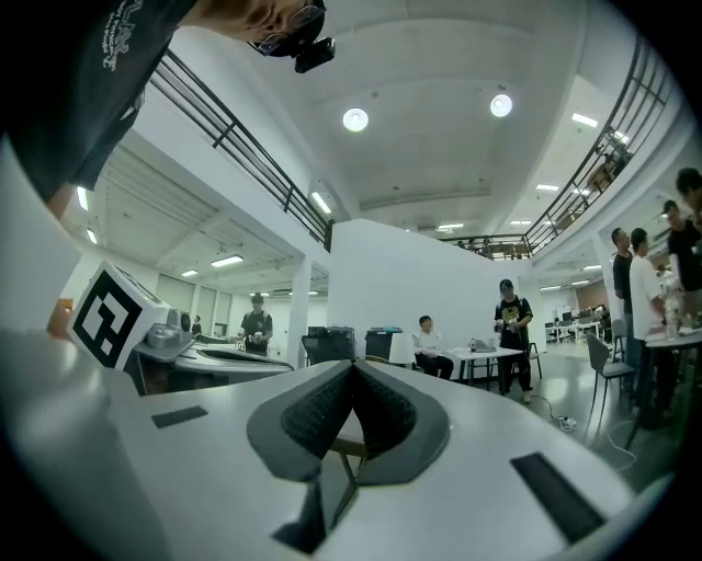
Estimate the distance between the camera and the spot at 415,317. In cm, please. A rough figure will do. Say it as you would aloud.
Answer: two hundred ninety-five centimetres
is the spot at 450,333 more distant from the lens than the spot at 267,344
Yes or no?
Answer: yes
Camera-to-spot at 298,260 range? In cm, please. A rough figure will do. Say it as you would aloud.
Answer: three hundred centimetres
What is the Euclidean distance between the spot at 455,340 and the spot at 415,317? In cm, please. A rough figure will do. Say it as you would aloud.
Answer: eighty-six centimetres
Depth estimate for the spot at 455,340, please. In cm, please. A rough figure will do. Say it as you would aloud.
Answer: two hundred sixty-three centimetres
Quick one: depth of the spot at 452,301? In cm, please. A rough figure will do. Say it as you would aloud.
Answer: two hundred eighty-three centimetres
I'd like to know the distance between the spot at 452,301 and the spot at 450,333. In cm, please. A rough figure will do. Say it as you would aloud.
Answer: fifty-nine centimetres
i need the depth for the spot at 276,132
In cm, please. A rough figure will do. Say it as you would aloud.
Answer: two hundred forty-eight centimetres
